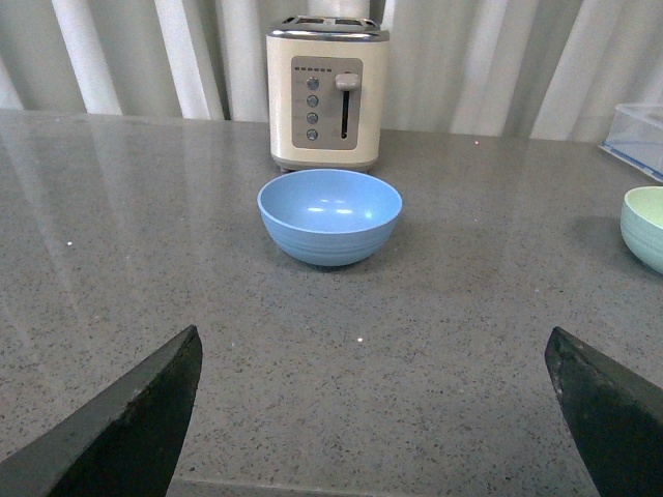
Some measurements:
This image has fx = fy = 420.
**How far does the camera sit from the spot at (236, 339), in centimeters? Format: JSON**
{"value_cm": 30.4}

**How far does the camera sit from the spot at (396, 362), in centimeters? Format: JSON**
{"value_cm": 29.1}

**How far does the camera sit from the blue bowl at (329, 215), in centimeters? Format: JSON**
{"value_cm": 44.8}

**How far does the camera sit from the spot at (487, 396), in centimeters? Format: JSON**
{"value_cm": 26.9}

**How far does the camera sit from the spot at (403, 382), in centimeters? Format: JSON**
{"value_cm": 27.5}

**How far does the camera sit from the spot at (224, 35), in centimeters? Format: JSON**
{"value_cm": 70.8}

